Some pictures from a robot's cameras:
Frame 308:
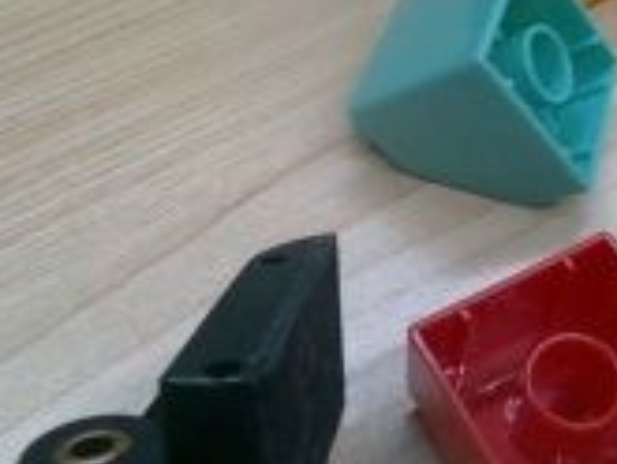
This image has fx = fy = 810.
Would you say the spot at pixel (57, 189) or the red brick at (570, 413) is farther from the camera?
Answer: spot at pixel (57, 189)
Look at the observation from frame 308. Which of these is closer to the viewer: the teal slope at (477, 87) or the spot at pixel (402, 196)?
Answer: teal slope at (477, 87)
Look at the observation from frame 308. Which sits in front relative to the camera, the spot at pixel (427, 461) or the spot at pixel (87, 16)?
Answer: spot at pixel (427, 461)
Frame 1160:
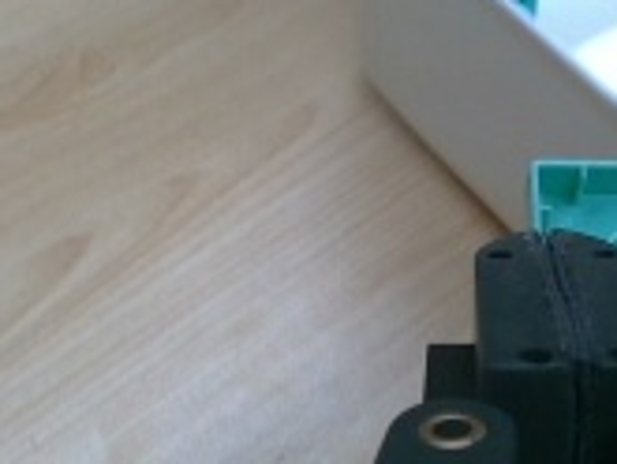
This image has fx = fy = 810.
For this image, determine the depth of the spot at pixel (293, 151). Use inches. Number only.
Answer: 10.6
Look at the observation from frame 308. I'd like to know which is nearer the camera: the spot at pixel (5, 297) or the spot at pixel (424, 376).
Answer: spot at pixel (424, 376)
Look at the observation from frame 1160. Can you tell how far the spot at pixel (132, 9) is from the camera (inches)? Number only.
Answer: 12.1
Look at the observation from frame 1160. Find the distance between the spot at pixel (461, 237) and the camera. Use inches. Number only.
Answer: 9.8
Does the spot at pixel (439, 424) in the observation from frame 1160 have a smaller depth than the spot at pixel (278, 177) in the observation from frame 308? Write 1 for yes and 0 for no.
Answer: 1
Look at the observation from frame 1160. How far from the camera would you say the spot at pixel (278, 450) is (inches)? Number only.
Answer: 8.5
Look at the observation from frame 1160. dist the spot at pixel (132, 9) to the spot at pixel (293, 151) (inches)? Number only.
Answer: 3.4
